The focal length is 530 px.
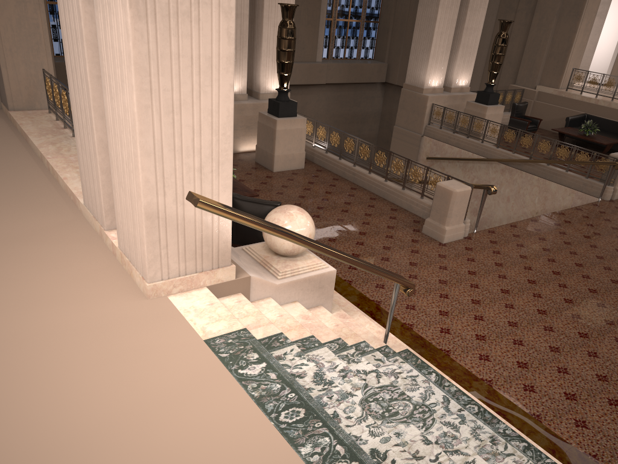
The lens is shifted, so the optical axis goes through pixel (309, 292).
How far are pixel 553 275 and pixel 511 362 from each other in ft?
8.05

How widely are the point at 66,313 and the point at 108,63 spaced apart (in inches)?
68.7

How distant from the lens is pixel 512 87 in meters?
16.3

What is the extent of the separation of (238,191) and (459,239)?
11.1ft

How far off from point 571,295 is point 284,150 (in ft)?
18.5

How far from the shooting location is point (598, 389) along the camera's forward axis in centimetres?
517

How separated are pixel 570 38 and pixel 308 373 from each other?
15515mm

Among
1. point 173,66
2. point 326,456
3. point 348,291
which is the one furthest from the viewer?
point 348,291

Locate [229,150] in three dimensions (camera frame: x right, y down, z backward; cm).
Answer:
(-58, -104, -387)

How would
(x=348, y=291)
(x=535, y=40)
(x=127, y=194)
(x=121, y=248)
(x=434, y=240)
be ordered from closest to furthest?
(x=127, y=194), (x=121, y=248), (x=348, y=291), (x=434, y=240), (x=535, y=40)

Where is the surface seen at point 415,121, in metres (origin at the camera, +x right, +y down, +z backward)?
(2.76, -4.46, -13.79)

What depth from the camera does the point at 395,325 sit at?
582cm

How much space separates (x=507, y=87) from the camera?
1682 cm

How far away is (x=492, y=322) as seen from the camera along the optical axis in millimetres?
6069

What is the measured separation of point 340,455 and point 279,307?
6.36 ft

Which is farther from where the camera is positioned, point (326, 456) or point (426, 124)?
point (426, 124)

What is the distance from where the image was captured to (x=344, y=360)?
4242 millimetres

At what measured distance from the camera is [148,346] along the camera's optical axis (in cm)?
354

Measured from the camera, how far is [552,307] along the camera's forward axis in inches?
255

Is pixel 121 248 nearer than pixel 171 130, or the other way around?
pixel 171 130

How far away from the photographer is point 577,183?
35.3 ft

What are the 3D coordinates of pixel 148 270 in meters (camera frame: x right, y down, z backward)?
(-1.19, -0.17, -3.95)

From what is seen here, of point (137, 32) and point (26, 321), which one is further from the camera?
point (26, 321)
